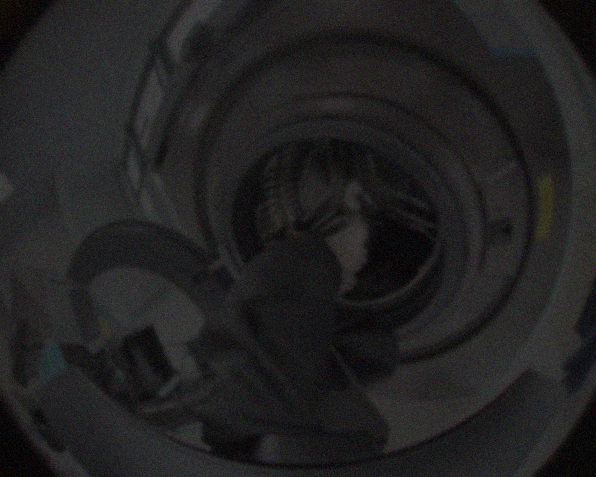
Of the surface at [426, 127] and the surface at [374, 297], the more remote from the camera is the surface at [374, 297].
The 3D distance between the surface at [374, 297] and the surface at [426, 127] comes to 11.5in.
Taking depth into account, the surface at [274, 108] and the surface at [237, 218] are 6.5in apart.
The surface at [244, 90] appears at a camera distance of 5.2in.
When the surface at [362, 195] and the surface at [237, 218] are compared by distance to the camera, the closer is the surface at [237, 218].
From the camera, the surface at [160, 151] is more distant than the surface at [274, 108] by 3.9in.
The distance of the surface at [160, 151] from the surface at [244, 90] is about 8.9in.
